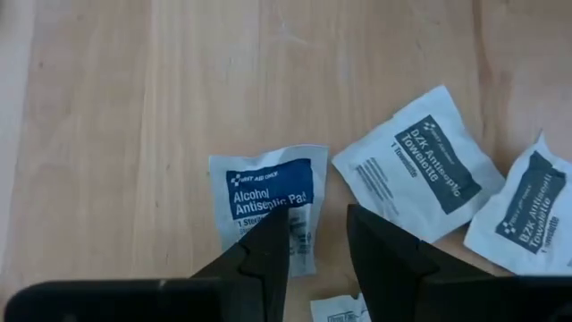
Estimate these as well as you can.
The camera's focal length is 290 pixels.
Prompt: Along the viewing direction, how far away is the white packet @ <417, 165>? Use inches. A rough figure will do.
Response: 4 in

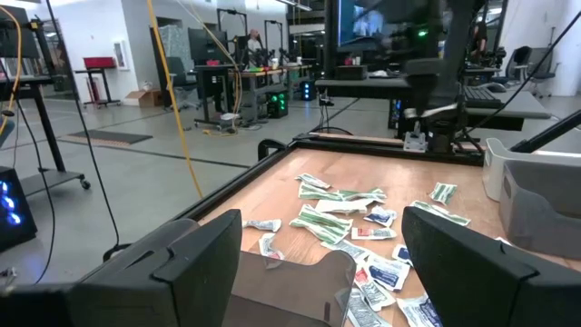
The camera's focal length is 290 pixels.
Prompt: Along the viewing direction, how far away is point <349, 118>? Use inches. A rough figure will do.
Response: 156 in

